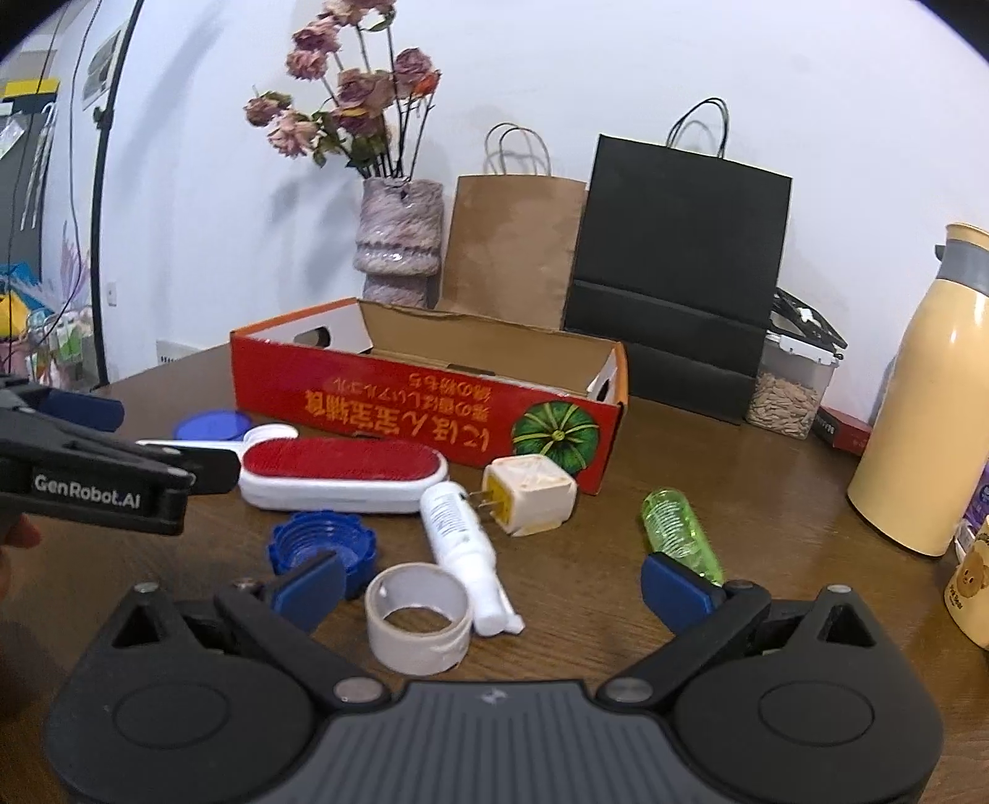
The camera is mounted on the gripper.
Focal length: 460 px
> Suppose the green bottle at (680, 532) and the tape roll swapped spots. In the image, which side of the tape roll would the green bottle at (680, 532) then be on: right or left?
Left
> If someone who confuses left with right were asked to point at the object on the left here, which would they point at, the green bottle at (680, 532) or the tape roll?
The green bottle
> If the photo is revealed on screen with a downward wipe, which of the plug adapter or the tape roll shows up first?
The plug adapter
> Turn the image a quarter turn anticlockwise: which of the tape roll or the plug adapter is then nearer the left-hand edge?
The plug adapter
